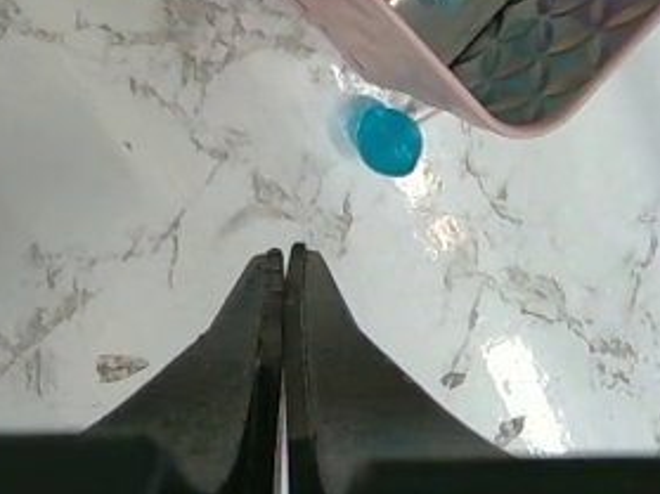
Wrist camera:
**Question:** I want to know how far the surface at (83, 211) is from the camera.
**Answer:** It's roughly 185 millimeters from the lens.

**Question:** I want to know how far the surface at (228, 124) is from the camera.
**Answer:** It's roughly 190 millimeters from the lens.

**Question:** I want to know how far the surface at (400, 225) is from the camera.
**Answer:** It's roughly 213 millimeters from the lens.

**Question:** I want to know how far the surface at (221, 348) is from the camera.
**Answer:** It's roughly 102 millimeters from the lens.

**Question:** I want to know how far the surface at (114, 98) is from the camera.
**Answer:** It's roughly 179 millimeters from the lens.

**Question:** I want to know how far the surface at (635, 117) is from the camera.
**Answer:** It's roughly 227 millimeters from the lens.

